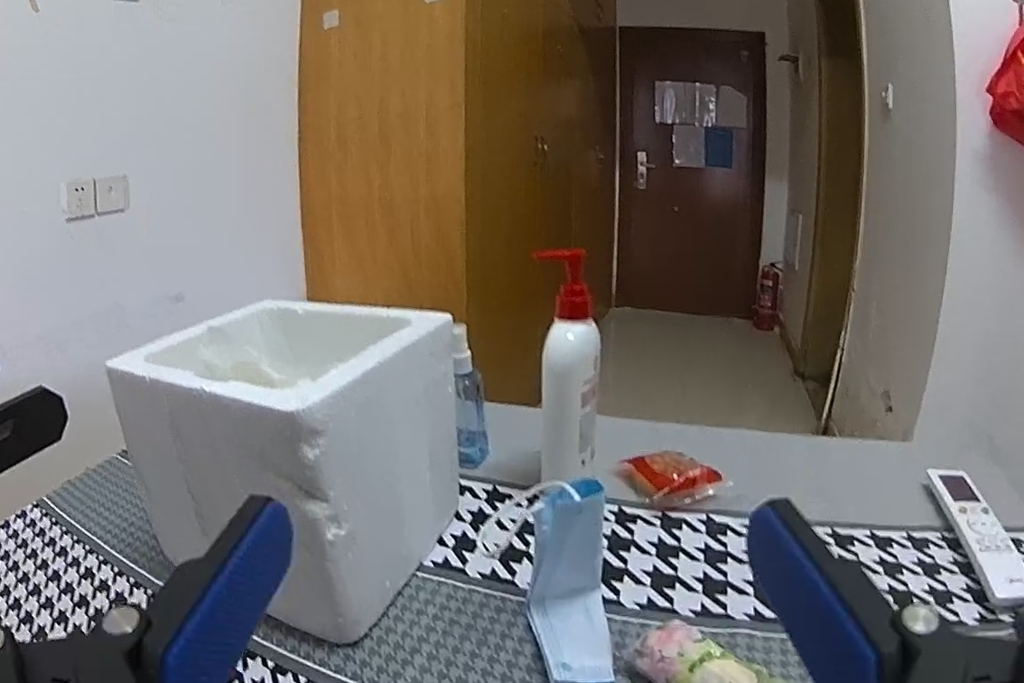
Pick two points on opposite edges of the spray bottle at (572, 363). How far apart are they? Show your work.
Actual size ≈ 4.4 cm
Edges: (542, 365), (599, 363)
Size in the image = √((599 - 542)² + (365 - 363)²) = 57 px
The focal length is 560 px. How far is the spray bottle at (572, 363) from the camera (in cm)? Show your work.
Depth = focal length × actual size / size in the image = 560 × 4.4 / 57 = 43.2 cm
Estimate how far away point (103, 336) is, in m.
1.022
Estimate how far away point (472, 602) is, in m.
0.328
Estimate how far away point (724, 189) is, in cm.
350.5
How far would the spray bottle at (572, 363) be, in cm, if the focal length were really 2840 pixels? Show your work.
Depth = focal length × actual size / size in the image = 2840 × 4.4 / 57 = 219.2 cm
